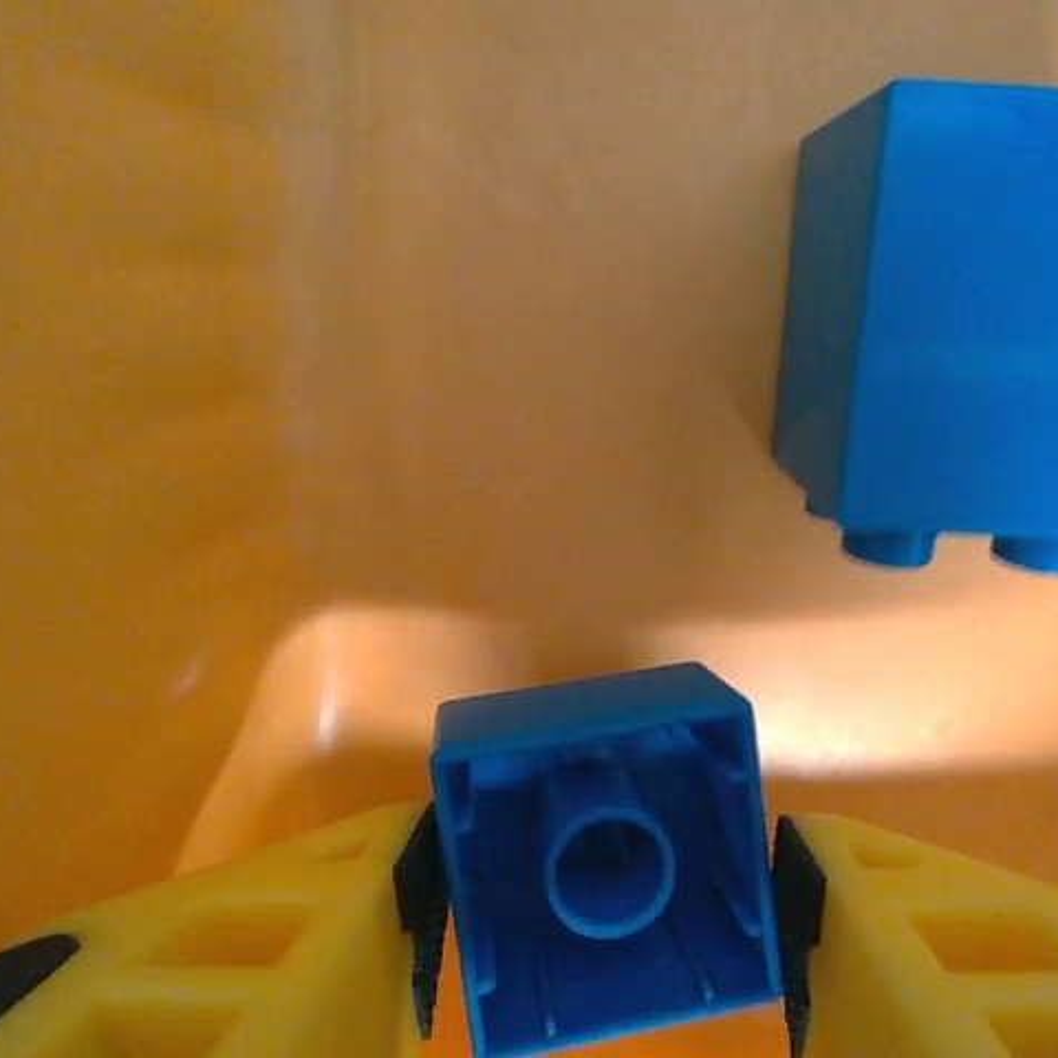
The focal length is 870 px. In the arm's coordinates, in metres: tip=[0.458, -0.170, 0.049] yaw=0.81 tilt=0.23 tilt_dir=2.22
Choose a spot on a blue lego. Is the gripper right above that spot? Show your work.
Blue lego: at (605, 882)
Spot straight below the gripper: (612, 852)
Error right in the picture ≈ -0.001 m
Error up in the picture ≈ -0.002 m
Picture right, in the arm's axes = (cos(yaw), sin(yaw)) = (cos(0.81), sin(0.81)) = (0.689, 0.724)
Picture up, in the arm's axes = (-sin(yaw), cos(yaw)) = (-0.724, 0.689)
Move = error right · picture right + error up · picture up = -0.001 · (0.689, 0.724) + (-0.002) · (-0.724, 0.689) = (0.001, -0.002) m
New position = tip + move = (0.458, -0.170) + (0.001, -0.002) = (0.459, -0.172) m
Length of the move = √(0.001² + (-0.002)²) = 0.002 m
Lined up (within 0.02 m)? 0.002 < 0.02, so yes
